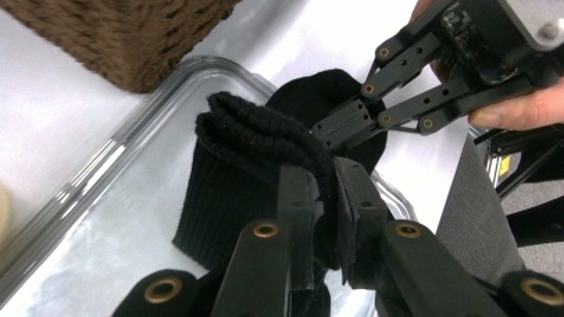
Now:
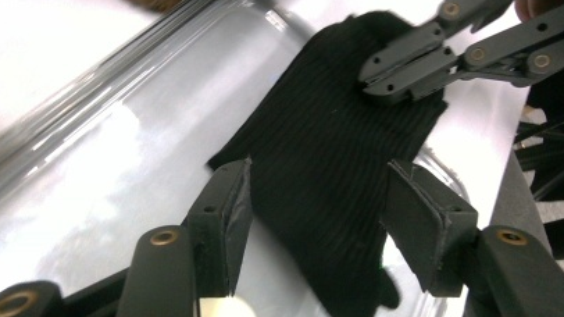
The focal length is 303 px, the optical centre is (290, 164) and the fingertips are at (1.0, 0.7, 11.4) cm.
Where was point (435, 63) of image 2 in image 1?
[358, 125]
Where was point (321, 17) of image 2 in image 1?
[282, 71]
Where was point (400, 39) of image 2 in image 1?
[335, 110]
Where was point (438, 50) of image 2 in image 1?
[360, 117]
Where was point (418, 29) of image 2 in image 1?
[347, 105]
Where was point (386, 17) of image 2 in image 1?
[334, 74]
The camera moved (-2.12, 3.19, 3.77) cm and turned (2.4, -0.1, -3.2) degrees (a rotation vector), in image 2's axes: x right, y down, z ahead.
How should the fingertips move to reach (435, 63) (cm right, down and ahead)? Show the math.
In image 1: (358, 125)
Lens distortion: small
Without the rotation = (358, 125) rotated by (-2.4, 0.1, 3.2) degrees = (360, 142)
Disparity in y = 142 - 63 = 79 px
Pixels from centre = 142 - 164 = -22 px
Depth = (focal length * move down - pixels from centre * move ahead) / disparity = (303 * 3.19 - (-22) * 3.77) / 79 = (966.57 - (-82.94)) / 79 = 1049.51 / 79 = 13.3 cm
Right of the camera = (x - centre x) * depth / focal length = (435 - 290) * 13.3 / 303 = 6.4 cm
Down from the camera = (y - centre y) * depth / focal length = (63 - 164) * 13.3 / 303 = -4.4 cm
From the fingertips = (right, down, depth) - fingertips = (6.4, -4.4, 13.3) - (1.0, 0.7, 11.4) = (5.4, -5.1, 1.9) cm
Between the fingers? no
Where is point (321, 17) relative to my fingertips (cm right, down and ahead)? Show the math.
In image 1: (282, 71)
Lens distortion: small
Without the rotation = (282, 71) rotated by (-2.4, 0.1, 3.2) degrees = (287, 84)
Disparity in y = 84 - 17 = 67 px
Pixels from centre = 84 - 164 = -80 px
Depth = (focal length * move down - pixels from centre * move ahead) / disparity = (303 * 3.19 - (-80) * 3.77) / 67 = (966.57 - (-301.6)) / 67 = 1268.17 / 67 = 18.9 cm
Right of the camera = (x - centre x) * depth / focal length = (321 - 290) * 18.9 / 303 = 1.9 cm
Down from the camera = (y - centre y) * depth / focal length = (17 - 164) * 18.9 / 303 = -9.2 cm
From the fingertips = (right, down, depth) - fingertips = (1.9, -9.2, 18.9) - (1.0, 0.7, 11.4) = (0.9, -9.9, 7.5) cm
Between the fingers? no
